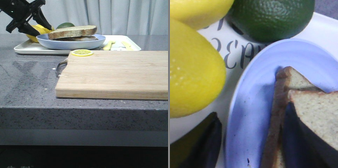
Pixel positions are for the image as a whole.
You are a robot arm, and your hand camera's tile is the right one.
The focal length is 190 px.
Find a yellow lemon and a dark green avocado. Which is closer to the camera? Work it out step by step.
Yellow lemon: at (171, 70), depth: about 8.4 cm
Dark green avocado: at (271, 17), depth: about 16.3 cm
Depths: 8.4 < 16.3
Closer to the camera: yellow lemon
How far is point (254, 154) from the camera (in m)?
0.17
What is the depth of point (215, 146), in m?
0.11
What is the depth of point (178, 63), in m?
0.09
